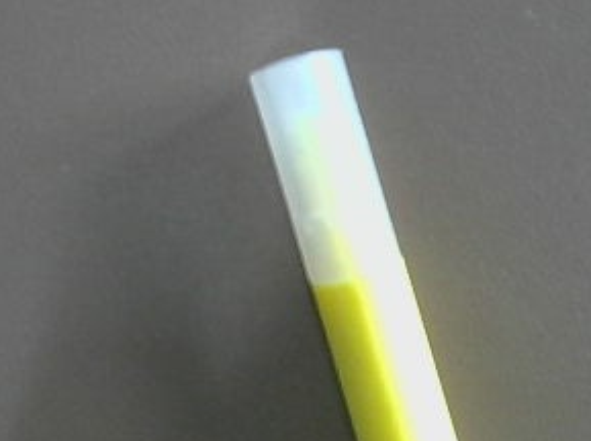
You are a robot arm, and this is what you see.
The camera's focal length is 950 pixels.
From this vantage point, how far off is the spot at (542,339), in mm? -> 158 millimeters.
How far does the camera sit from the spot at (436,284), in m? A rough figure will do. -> 0.16 meters.
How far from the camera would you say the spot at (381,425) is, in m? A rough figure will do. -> 0.15 meters.
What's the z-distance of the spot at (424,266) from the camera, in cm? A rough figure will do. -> 16 centimeters.
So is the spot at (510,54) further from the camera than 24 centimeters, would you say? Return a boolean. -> False
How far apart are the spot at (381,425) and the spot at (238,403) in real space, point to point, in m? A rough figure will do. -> 0.03 meters.
